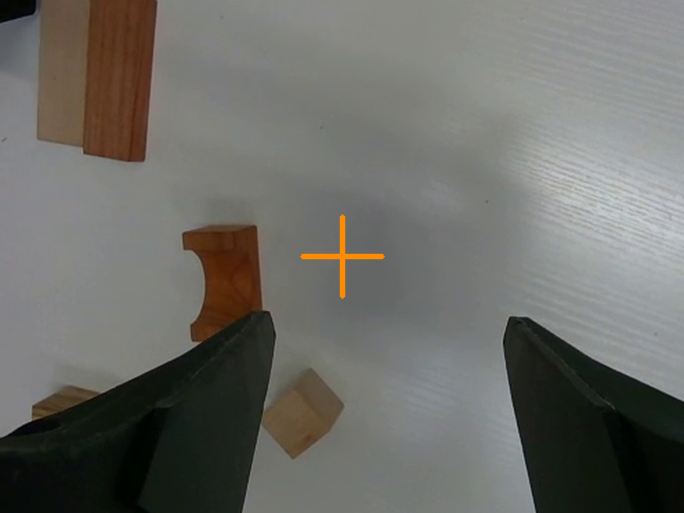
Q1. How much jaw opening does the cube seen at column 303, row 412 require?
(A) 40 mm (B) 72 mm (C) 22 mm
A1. A

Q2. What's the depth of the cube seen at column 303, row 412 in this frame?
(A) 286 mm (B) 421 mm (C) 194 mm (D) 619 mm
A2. A

